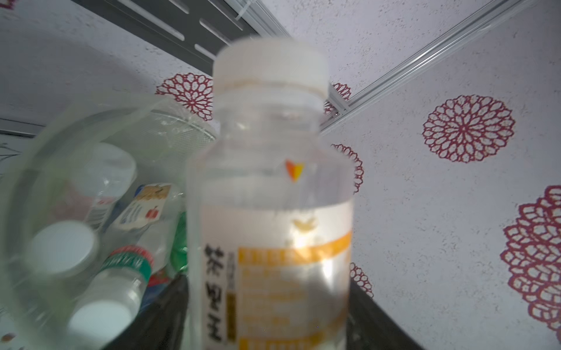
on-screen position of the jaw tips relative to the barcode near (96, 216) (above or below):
Below
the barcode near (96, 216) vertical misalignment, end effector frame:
Down 0.042 m
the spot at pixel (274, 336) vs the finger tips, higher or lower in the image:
Lower
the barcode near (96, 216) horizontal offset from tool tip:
Left 0.172 m
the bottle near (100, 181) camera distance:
0.206 m
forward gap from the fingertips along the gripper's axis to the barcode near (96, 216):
0.105 m
